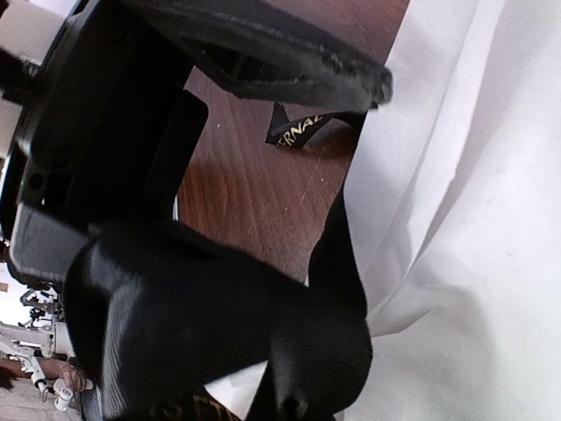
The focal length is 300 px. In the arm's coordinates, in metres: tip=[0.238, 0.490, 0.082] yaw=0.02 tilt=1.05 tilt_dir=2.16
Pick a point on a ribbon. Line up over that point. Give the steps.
Ribbon: pixel (263, 333)
Where the gripper would land: (377, 351)
Gap right in the picture: about 0.027 m (measured parallel to the ground, though from here the point appears left of the landing spot)
Gap up in the picture: about 0.012 m
Picture right, in the arm's axes = (cos(yaw), sin(yaw)) = (cos(0.02), sin(0.02)) = (1.000, 0.020)
Picture up, in the arm's axes = (-sin(yaw), cos(yaw)) = (-0.020, 1.000)
Move = gap right * picture right + gap up * picture up = 0.027 * (1.000, 0.020) + 0.012 * (-0.020, 1.000) = (0.027, 0.013) m
Target = tip + move = (0.238, 0.490) + (0.027, 0.013) = (0.265, 0.503) m
Length of the move = sqrt(0.027^2 + 0.013^2) = 0.030 m
Lined up already (within 0.02 m)? 0.030 >= 0.02, so no
